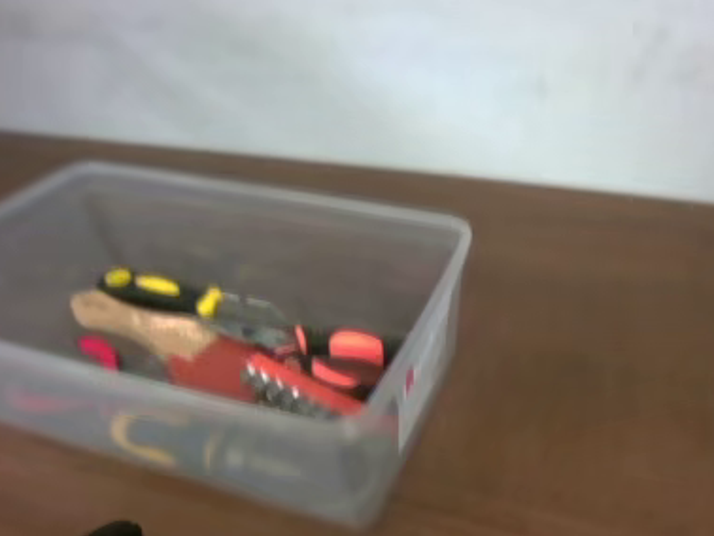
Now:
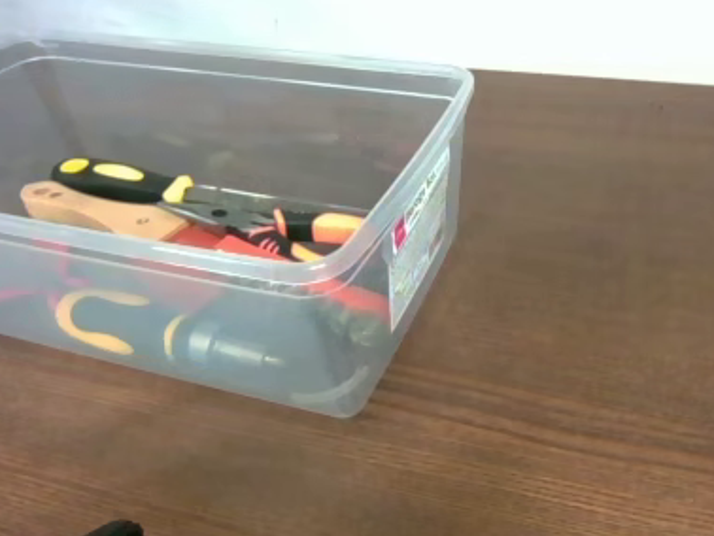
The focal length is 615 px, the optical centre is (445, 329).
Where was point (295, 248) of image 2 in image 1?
[314, 364]
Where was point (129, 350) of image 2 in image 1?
[173, 462]
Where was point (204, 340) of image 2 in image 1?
[238, 457]
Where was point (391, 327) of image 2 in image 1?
[399, 449]
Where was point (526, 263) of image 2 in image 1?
[515, 378]
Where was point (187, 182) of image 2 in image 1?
[217, 293]
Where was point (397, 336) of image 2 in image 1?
[403, 455]
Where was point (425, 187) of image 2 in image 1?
[430, 336]
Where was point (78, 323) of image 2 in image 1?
[131, 439]
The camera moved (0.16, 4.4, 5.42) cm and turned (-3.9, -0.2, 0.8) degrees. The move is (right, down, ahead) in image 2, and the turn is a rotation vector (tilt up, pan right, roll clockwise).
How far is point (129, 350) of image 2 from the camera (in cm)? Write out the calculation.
Match in image 1: (173, 462)
Lens distortion: small
With the camera's turn undone = (173, 462) rotated by (3.9, 0.2, -0.8) degrees = (180, 422)
Disparity in y = 422 - 350 = 72 px
Pixels from centre = 422 - 329 = 93 px
Depth = (focal length * move down - pixels from centre * move ahead) / disparity = (615 * 4.4 - 93 * 5.42) / 72 = (2706 - 504.06) / 72 = 2201.94 / 72 = 30.6 cm
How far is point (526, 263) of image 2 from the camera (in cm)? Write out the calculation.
Match in image 1: (515, 378)
Lens distortion: small
With the camera's turn undone = (515, 378) rotated by (3.9, 0.2, -0.8) degrees = (517, 335)
Disparity in y = 335 - 263 = 72 px
Pixels from centre = 335 - 329 = 6 px
Depth = (focal length * move down - pixels from centre * move ahead) / disparity = (615 * 4.4 - 6 * 5.42) / 72 = (2706 - 32.52) / 72 = 2673.48 / 72 = 37.1 cm
